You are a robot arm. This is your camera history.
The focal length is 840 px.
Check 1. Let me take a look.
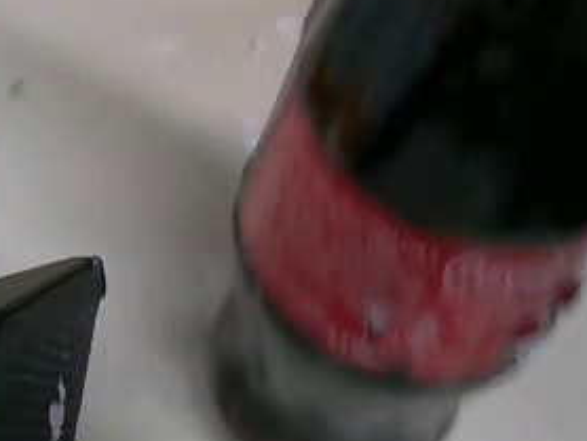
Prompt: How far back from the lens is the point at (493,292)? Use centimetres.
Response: 10.4 centimeters

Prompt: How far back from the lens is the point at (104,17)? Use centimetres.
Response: 24.4 centimeters

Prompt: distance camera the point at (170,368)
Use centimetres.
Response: 18.7 centimeters

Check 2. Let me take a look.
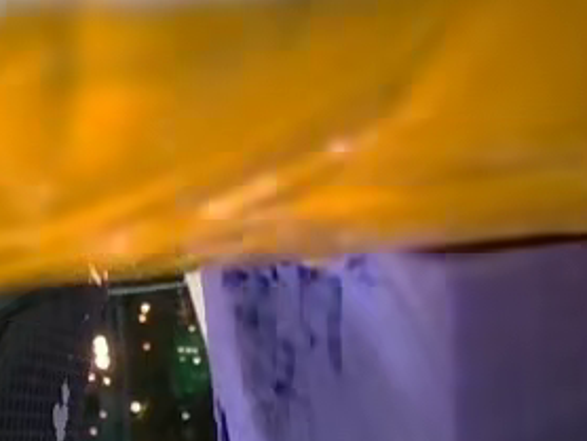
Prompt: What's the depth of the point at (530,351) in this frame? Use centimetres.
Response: 6.3 centimeters

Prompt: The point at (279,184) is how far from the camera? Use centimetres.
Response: 6.3 centimeters

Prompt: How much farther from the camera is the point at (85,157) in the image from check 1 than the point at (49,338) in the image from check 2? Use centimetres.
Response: 13.6 centimeters

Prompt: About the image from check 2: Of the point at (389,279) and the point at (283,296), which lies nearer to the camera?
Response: The point at (389,279)

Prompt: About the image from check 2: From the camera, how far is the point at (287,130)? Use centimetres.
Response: 5.8 centimeters

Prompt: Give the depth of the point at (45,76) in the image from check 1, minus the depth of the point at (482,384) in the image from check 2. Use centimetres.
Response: 16.5 centimeters

